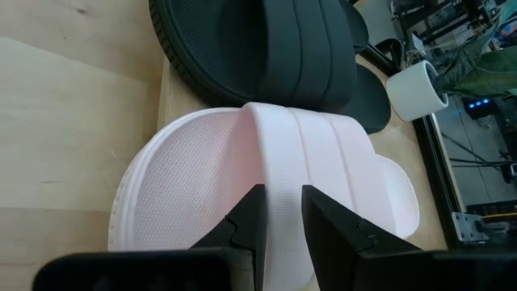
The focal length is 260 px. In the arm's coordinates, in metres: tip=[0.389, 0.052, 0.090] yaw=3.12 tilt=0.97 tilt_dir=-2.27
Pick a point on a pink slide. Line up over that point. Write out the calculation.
Pink slide: pixel (224, 149)
Where the gripper would land: (279, 194)
Error right in the image: about -0.011 m
Error up in the image: about 0.025 m
Image right, in the arm's axes = (cos(yaw), sin(yaw)) = (cos(3.12), sin(3.12)) = (-1.000, 0.022)
Image up, in the arm's axes = (-sin(yaw), cos(yaw)) = (-0.022, -1.000)
Move = error right * image right + error up * image up = -0.011 * (-1.000, 0.022) + 0.025 * (-0.022, -1.000) = (0.010, -0.025) m
Target = tip + move = (0.389, 0.052) + (0.010, -0.025) = (0.399, 0.027) m
Distance to move = sqrt(0.010^2 + (-0.025)^2) = 0.027 m
Lined up before moving (within 0.02 m)? 0.027 >= 0.02, so no
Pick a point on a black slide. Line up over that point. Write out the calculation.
Black slide: pixel (257, 51)
Where the gripper would land: (279, 194)
Error right in the image: about -0.003 m
Error up in the image: about 0.081 m
Image right, in the arm's axes = (cos(yaw), sin(yaw)) = (cos(3.12), sin(3.12)) = (-1.000, 0.022)
Image up, in the arm's axes = (-sin(yaw), cos(yaw)) = (-0.022, -1.000)
Move = error right * image right + error up * image up = -0.003 * (-1.000, 0.022) + 0.081 * (-0.022, -1.000) = (0.001, -0.081) m
Target = tip + move = (0.389, 0.052) + (0.001, -0.081) = (0.390, -0.029) m
Distance to move = sqrt(0.001^2 + (-0.081)^2) = 0.081 m
Lined up before moving (within 0.02 m)? 0.081 >= 0.02, so no
